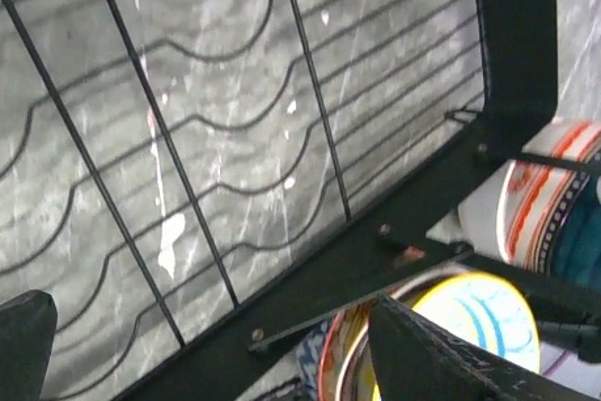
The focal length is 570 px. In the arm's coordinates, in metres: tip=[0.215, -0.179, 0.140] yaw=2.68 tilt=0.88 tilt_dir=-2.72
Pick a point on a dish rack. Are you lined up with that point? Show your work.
Dish rack: at (207, 347)
Spot straight below the gripper: (41, 216)
Error right in the image ≈ 0.067 m
Error up in the image ≈ -0.069 m
Image right, in the arm's axes = (cos(yaw), sin(yaw)) = (cos(2.68), sin(2.68)) = (-0.895, 0.445)
Image up, in the arm's axes = (-sin(yaw), cos(yaw)) = (-0.445, -0.895)
Move = error right × image right + error up × image up = 0.067 × (-0.895, 0.445) + (-0.069) × (-0.445, -0.895) = (-0.029, 0.092) m
Target = tip + move = (0.215, -0.179) + (-0.029, 0.092) = (0.186, -0.087) m
Distance to move = √((-0.029)² + 0.092²) = 0.096 m
Lined up (within 0.02 m)? 0.096 ≥ 0.02, so no
